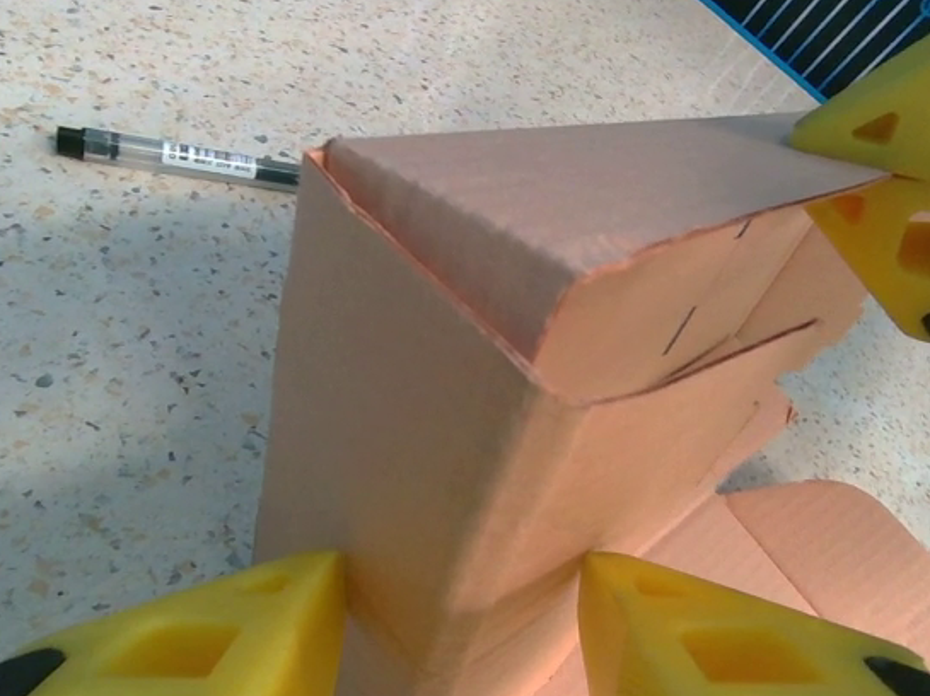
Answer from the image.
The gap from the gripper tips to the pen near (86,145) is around 6 inches.
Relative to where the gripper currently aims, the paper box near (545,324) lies 0 inches to the right and 2 inches up.
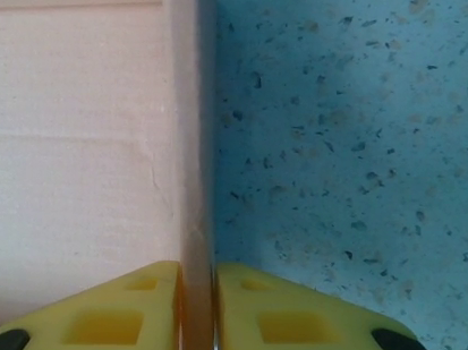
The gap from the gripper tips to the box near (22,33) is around 3 inches.
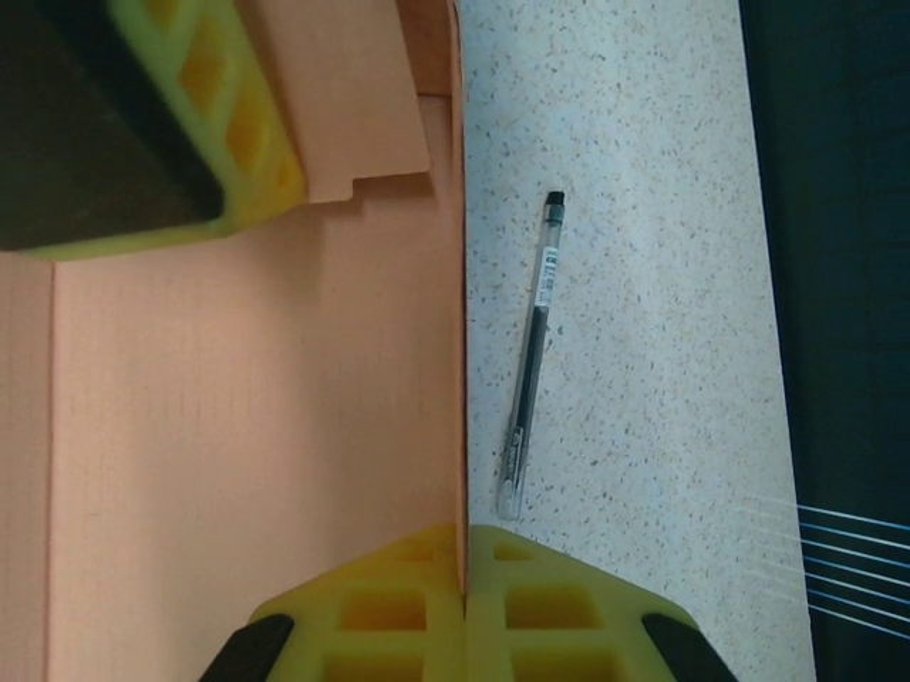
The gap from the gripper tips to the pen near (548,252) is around 7 inches.
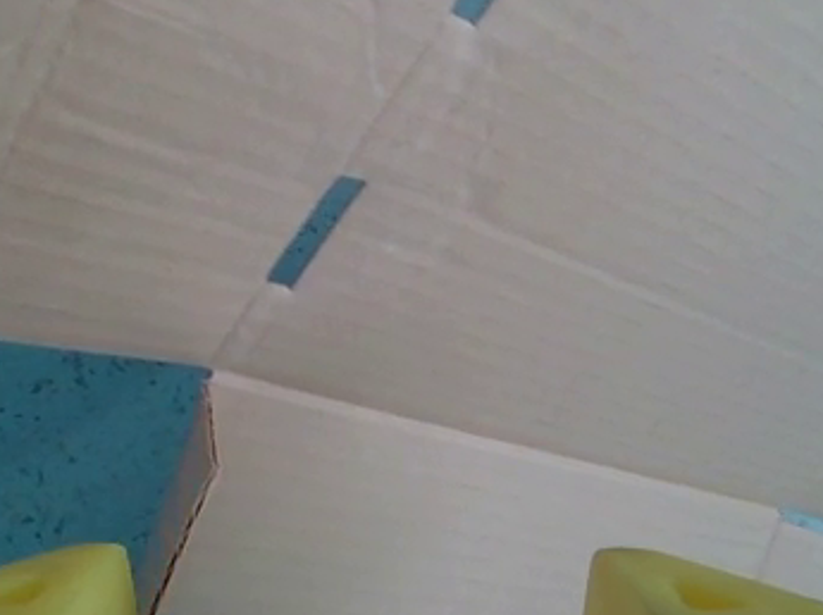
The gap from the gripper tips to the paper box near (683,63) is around 3 inches.
